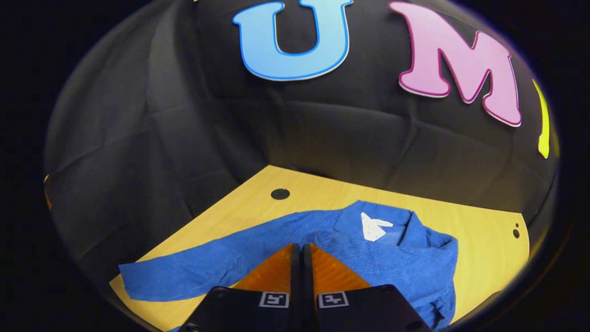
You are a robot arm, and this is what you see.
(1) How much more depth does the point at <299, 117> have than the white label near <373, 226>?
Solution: 10.4 centimeters.
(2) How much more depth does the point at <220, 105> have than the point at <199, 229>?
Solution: 18.2 centimeters.
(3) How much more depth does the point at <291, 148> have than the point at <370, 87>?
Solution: 22.3 centimeters.
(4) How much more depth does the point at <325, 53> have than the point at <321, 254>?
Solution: 19.0 centimeters.
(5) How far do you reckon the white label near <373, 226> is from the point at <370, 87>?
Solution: It comes to 35.0 centimeters.
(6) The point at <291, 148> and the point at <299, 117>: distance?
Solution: ~12.7 centimeters
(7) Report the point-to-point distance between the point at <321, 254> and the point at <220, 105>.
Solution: roughly 59.4 centimeters
